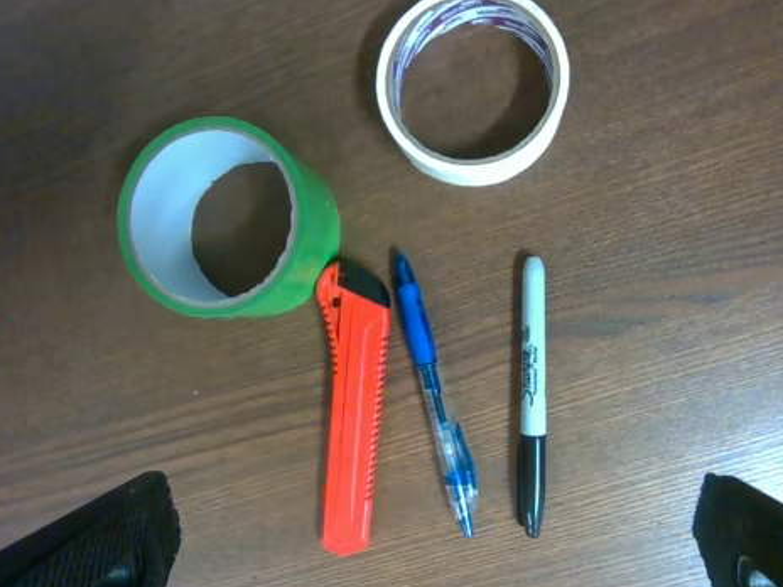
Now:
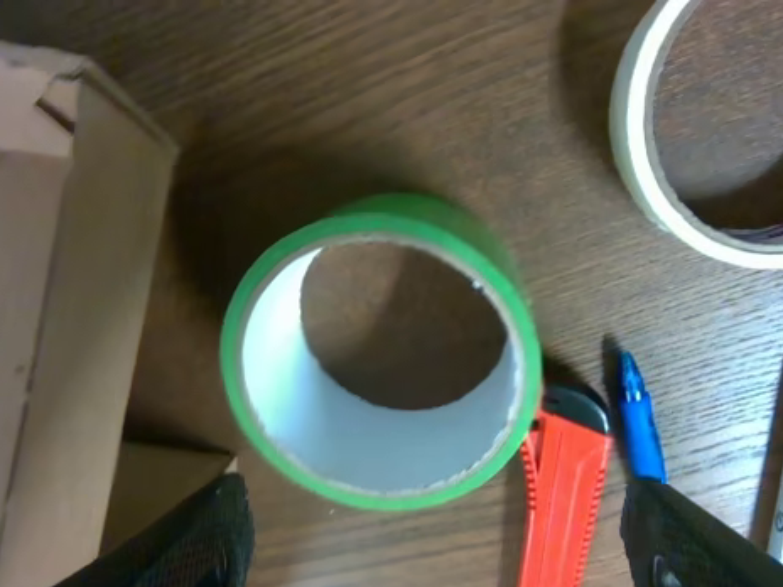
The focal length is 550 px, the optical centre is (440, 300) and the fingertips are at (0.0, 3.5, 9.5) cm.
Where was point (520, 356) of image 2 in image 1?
[294, 200]
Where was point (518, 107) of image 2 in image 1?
[334, 100]
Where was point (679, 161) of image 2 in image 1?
[430, 129]
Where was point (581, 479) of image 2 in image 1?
[367, 341]
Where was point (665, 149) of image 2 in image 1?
[421, 123]
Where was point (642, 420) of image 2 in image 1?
[411, 300]
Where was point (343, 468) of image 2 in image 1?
[185, 289]
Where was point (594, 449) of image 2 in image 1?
[376, 317]
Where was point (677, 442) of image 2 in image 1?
[447, 331]
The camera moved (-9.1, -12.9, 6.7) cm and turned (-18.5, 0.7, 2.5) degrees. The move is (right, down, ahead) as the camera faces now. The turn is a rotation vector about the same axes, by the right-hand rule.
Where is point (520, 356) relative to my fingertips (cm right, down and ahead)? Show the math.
Match in image 1: (294, 200)
Lens distortion: small
Without the rotation = (294, 200) rotated by (18.5, -0.7, -2.5) degrees = (260, 5)
Disparity in y = 5 - 356 = -351 px
Pixels from centre = 5 - 300 = -295 px
Depth = (focal length * move down - pixels from centre * move ahead) / disparity = (550 * (-12.9) - (-295) * 6.7) / (-351) = (-7095 - (-1976.5)) / (-351) = -5118.5 / (-351) = 14.6 cm
Right of the camera = (x - centre x) * depth / focal length = (520 - 440) * 14.6 / 550 = 2.1 cm
Down from the camera = (y - centre y) * depth / focal length = (356 - 300) * 14.6 / 550 = 1.5 cm
From the fingertips = (right, down, depth) - fingertips = (2.1, 1.5, 14.6) - (0.0, 3.5, 9.5) = (2.1, -2.0, 5.1) cm
Would the fingertips close on that exact spot? no
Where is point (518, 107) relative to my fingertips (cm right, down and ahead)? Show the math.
Match in image 1: (334, 100)
Lens distortion: small
Without the rotation = (334, 100) rotated by (18.5, -0.7, -2.5) degrees = (290, -132)
Disparity in y = -132 - 107 = -239 px
Pixels from centre = -132 - 300 = -432 px
Depth = (focal length * move down - pixels from centre * move ahead) / disparity = (550 * (-12.9) - (-432) * 6.7) / (-239) = (-7095 - (-2894.4)) / (-239) = -4200.6 / (-239) = 17.6 cm
Right of the camera = (x - centre x) * depth / focal length = (518 - 440) * 17.6 / 550 = 2.5 cm
Down from the camera = (y - centre y) * depth / focal length = (107 - 300) * 17.6 / 550 = -6.2 cm
From the fingertips = (right, down, depth) - fingertips = (2.5, -6.2, 17.6) - (0.0, 3.5, 9.5) = (2.5, -9.7, 8.1) cm
Would the fingertips close on that exact spot? no
